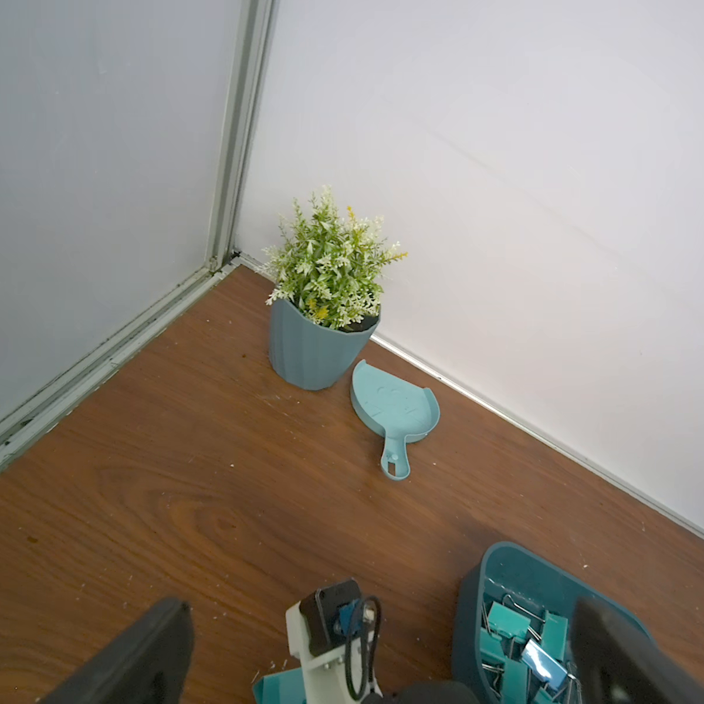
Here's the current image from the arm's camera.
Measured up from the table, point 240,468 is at 0.000 m.
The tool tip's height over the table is 0.315 m.
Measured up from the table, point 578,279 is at 0.239 m.
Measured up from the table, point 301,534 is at 0.000 m.
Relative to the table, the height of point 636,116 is 0.406 m.
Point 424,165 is 0.251 m above the table.
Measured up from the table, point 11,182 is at 0.178 m.
